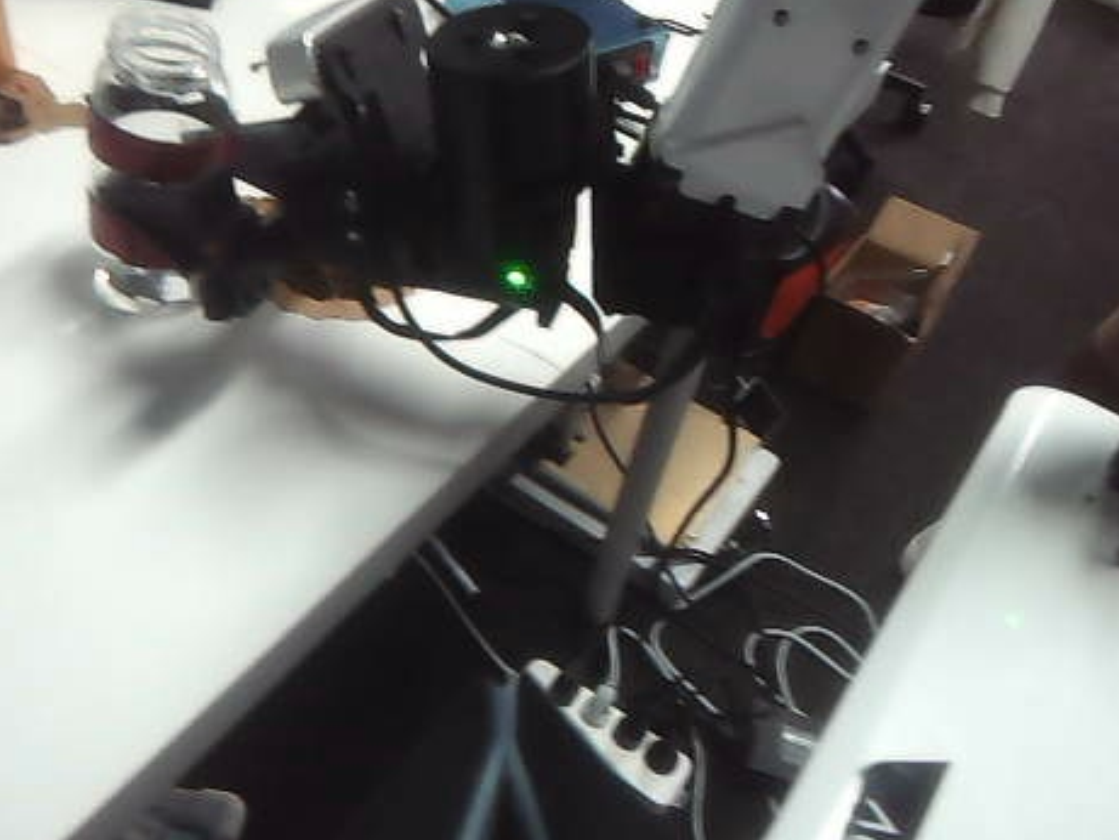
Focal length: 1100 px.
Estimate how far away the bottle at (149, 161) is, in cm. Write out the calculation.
Actual size ~ 5.2 cm
Opposite edges: (95, 161), (226, 161)
Size in pixels = 226 - 95 = 131 px
Depth = focal length * actual size / size in pixels = 1100 * 5.2 / 131 = 43.7 cm
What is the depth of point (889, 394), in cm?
162.4
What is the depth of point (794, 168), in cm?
38.0
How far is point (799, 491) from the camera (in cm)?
146.4
